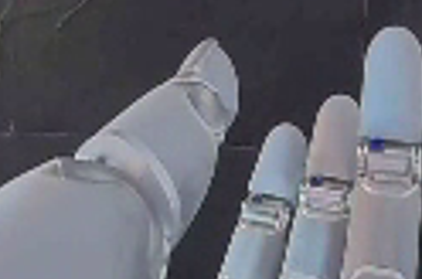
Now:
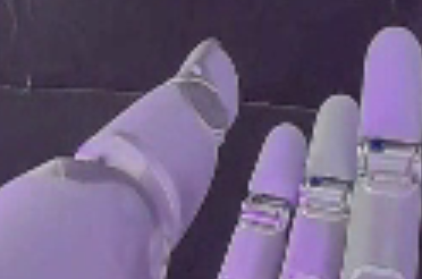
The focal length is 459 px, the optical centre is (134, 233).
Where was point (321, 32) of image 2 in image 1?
[295, 76]
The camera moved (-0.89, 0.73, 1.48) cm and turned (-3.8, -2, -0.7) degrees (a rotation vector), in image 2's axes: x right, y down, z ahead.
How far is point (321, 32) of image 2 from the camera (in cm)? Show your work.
Match in image 1: (295, 76)
Lens distortion: too large to triangulate
Depth ~ 71.0 cm
